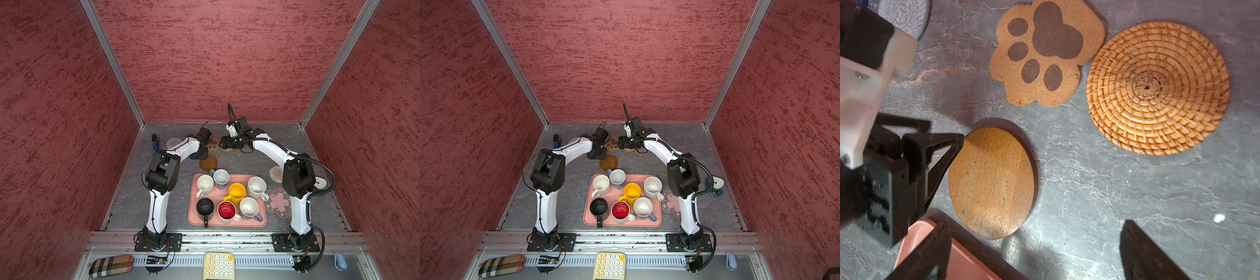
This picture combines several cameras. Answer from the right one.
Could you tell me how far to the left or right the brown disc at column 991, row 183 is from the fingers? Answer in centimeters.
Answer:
left: 4.2 cm
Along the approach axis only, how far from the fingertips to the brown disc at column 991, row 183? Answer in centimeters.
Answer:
~11.7 cm
